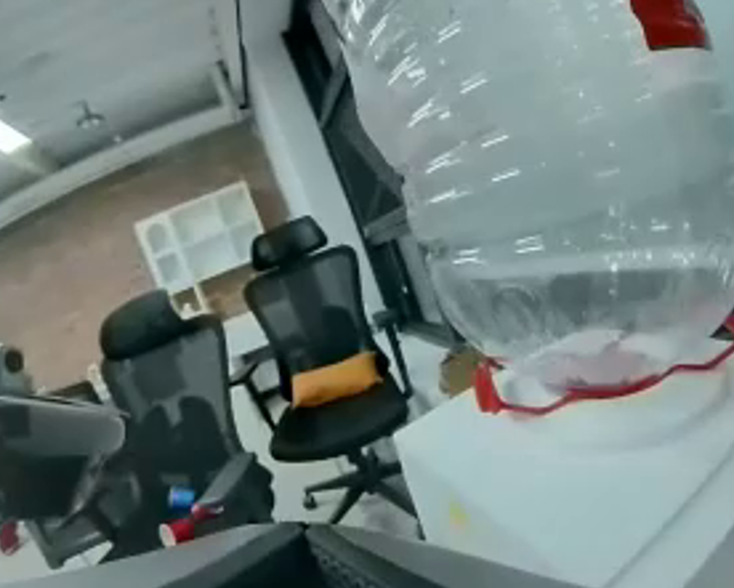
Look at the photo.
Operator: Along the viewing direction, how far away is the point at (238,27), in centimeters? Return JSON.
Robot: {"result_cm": 226.6}
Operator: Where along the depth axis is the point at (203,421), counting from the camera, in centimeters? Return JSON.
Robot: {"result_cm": 114.7}
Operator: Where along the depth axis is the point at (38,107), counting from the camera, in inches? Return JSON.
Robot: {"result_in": 86.2}
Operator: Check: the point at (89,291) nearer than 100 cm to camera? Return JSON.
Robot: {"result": false}
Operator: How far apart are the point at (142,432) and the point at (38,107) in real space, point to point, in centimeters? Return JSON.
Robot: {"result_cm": 261.7}
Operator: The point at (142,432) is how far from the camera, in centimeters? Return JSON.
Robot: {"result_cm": 117.0}
